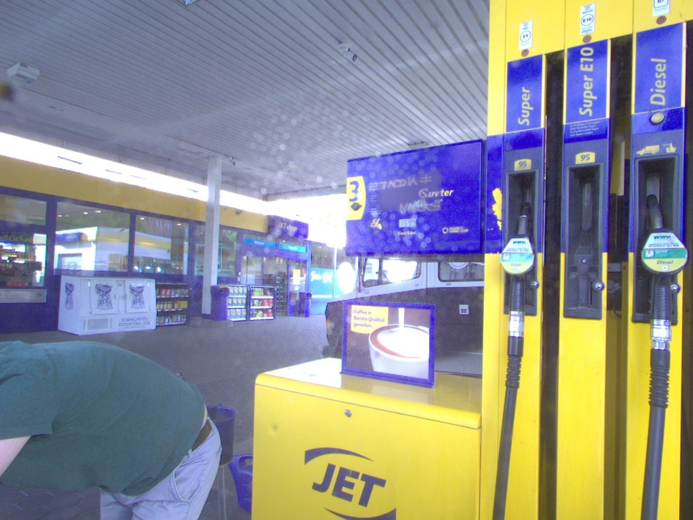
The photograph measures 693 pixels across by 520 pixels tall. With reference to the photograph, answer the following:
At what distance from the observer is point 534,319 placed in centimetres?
490

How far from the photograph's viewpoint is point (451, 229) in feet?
4.10

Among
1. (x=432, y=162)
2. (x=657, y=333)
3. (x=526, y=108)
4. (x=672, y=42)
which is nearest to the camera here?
(x=672, y=42)

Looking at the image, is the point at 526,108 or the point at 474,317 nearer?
the point at 526,108

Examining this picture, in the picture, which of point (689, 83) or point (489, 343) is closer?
point (689, 83)

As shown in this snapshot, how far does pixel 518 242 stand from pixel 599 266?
0.24m

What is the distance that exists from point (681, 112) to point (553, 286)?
1.79 ft

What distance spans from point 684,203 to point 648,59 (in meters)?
0.40

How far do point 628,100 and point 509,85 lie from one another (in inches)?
11.0

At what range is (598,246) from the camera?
106cm

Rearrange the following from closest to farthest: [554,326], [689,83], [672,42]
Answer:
[672,42], [689,83], [554,326]

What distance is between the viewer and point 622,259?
3.32ft

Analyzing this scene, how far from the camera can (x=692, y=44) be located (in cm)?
107

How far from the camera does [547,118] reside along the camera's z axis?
1320 mm

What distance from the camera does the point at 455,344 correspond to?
5476mm

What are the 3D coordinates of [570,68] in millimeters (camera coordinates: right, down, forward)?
(565, -457, 1109)

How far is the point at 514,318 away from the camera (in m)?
5.01

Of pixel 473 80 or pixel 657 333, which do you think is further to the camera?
pixel 657 333

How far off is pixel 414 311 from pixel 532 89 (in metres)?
4.66

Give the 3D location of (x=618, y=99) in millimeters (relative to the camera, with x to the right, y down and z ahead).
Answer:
(769, -429, 1247)

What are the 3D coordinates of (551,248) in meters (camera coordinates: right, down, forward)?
(0.62, -0.03, 1.31)

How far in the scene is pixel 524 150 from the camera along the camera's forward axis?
1377mm

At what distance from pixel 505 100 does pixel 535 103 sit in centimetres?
26
